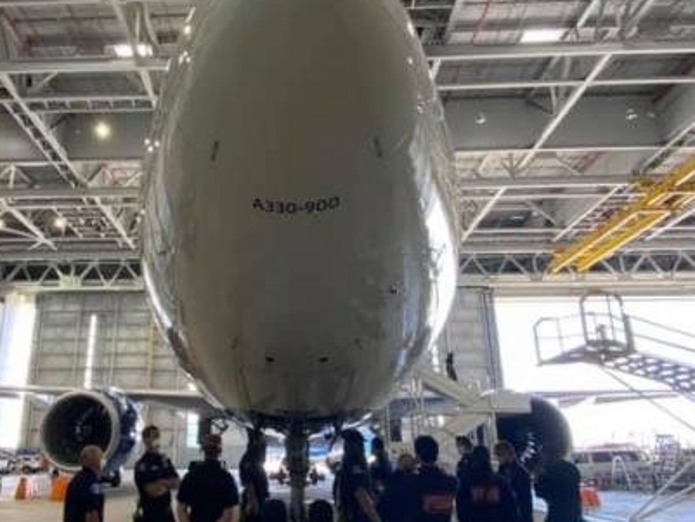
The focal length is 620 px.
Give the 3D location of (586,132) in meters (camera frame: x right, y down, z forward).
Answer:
(7.10, -3.86, 20.35)

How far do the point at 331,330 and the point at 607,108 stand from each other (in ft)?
65.0

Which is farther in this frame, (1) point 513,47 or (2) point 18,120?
(2) point 18,120

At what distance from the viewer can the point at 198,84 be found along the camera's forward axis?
2919mm

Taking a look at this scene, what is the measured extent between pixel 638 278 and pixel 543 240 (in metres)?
7.64

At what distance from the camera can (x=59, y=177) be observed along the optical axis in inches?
975

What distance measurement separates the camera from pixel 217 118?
2.86 metres

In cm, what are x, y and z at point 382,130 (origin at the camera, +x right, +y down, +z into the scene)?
(13, -60, 295)

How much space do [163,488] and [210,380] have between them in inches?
46.9

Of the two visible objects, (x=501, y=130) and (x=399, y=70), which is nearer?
(x=399, y=70)

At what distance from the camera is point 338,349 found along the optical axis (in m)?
3.52

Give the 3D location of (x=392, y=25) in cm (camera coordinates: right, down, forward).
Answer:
(19, -115, 317)

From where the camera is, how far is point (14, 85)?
15887 millimetres

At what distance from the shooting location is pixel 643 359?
37.5ft

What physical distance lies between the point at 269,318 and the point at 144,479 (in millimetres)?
2137

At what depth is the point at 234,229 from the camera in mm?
2995

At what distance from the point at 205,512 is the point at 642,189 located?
76.3ft

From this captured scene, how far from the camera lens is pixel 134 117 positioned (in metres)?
20.1

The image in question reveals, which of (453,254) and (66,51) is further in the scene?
(66,51)

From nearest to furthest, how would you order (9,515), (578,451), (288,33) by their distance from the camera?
(288,33)
(9,515)
(578,451)

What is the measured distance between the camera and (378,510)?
5648 millimetres

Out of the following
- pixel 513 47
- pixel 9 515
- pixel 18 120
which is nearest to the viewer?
pixel 9 515

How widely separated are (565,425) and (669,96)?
14339mm
